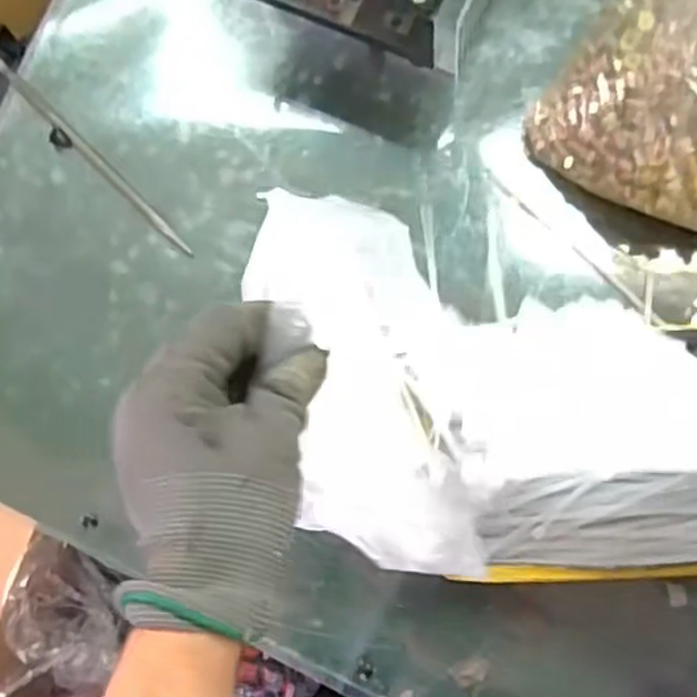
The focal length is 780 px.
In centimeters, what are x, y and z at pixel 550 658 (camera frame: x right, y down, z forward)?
(12.0, 18.5, 43.9)

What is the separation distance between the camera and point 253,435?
0.963 feet

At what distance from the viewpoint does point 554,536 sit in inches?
17.32

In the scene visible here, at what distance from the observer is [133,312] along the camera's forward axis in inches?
20.68

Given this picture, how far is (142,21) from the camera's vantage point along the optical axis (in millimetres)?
567

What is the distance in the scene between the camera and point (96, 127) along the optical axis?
1.822 ft

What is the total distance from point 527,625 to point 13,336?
375mm

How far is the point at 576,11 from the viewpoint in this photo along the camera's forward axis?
53.4 centimetres

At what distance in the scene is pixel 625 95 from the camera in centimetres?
44.5

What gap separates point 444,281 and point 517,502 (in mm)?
143

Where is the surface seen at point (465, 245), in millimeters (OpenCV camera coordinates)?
(74, -59, 506)

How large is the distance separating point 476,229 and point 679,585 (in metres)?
0.248

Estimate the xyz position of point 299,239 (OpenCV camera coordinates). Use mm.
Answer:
(-23, -48, 394)

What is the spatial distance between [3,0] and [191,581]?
708 mm

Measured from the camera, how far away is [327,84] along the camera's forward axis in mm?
538

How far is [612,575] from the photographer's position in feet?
1.262
